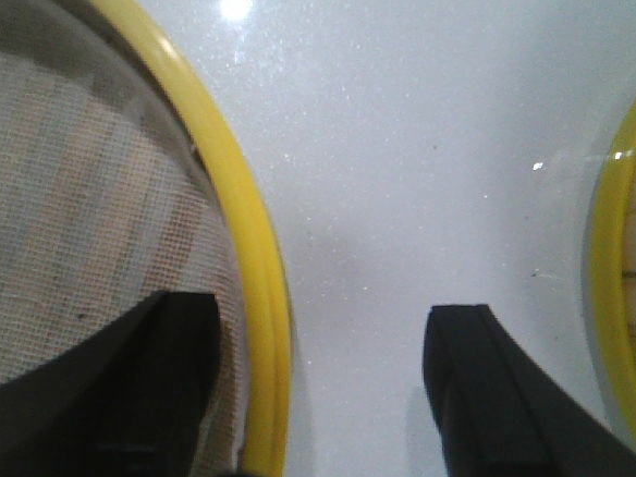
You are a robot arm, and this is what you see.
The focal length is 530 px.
- point [352, 66] observed depth: 6.9 inches
- point [58, 206] z-depth: 5.8 inches
- excess range of point [286, 403] relative to point [104, 391]: 1.3 inches
- distance camera to point [276, 168]: 6.7 inches
